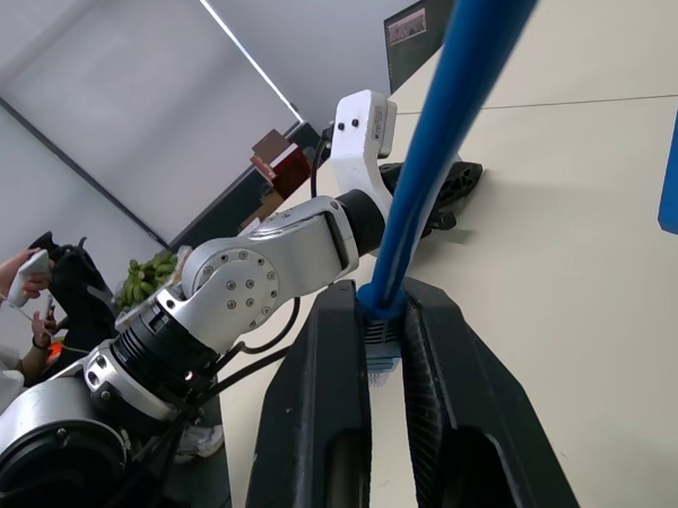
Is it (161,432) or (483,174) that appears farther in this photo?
(483,174)

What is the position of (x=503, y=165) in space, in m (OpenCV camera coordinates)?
(0.133, -0.071, 0.360)

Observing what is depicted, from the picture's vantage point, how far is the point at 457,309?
7.7 centimetres

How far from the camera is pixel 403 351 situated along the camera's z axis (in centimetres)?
8.2

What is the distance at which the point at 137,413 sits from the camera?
25.5cm

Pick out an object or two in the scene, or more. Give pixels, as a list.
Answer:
- blue cable (449, 117)

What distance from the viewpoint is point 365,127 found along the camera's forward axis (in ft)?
0.992

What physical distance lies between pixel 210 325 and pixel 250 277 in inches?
1.44

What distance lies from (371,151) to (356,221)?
0.049 metres

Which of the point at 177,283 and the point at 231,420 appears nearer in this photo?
the point at 177,283

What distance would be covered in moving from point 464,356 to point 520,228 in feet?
0.819

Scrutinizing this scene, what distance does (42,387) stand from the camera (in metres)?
0.254

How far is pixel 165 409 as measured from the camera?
26.1 cm

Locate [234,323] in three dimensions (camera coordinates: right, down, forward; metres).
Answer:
(-0.063, 0.042, 0.267)

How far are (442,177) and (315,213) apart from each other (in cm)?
22.7

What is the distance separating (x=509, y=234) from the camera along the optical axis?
29.8 centimetres

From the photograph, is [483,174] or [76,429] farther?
[483,174]

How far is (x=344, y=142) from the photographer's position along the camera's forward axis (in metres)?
0.318
